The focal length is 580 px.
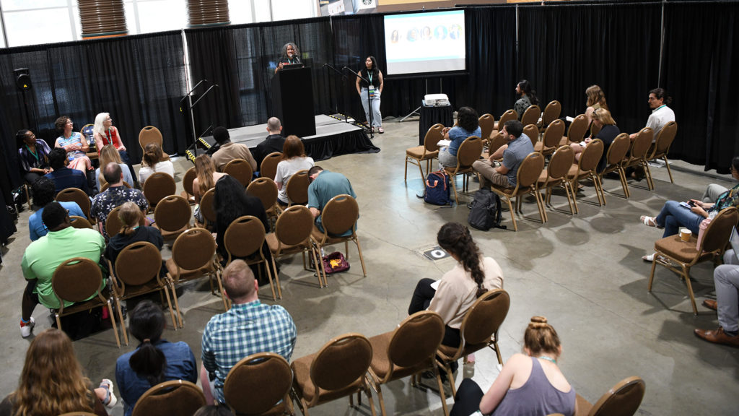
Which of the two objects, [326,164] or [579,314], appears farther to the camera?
[326,164]

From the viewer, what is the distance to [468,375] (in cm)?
423

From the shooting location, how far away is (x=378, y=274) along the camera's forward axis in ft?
19.1

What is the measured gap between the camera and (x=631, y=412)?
9.53 feet

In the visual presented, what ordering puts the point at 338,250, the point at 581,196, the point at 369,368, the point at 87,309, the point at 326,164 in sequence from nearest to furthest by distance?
the point at 369,368, the point at 87,309, the point at 338,250, the point at 581,196, the point at 326,164

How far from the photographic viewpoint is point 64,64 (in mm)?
9922

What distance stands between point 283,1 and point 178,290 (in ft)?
35.7

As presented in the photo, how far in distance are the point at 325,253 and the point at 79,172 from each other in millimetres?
3249

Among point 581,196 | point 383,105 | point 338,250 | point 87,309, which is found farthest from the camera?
point 383,105

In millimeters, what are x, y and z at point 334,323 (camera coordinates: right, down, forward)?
(-301, 991, 4992)

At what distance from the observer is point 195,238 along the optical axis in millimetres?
4941

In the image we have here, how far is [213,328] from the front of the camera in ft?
10.6

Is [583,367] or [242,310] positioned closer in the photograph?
[242,310]

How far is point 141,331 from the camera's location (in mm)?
3107

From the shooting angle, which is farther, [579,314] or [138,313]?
[579,314]

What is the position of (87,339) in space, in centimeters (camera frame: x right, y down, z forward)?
(-242, 112, 498)

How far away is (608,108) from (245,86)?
22.2 feet

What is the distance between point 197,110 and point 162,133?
78 cm

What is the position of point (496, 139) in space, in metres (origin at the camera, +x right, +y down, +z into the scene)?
(1.75, -0.94, 7.98)

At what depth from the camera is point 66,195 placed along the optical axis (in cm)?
640

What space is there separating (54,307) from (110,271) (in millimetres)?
558

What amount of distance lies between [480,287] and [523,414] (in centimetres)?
103

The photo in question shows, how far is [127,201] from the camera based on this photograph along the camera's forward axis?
227 inches
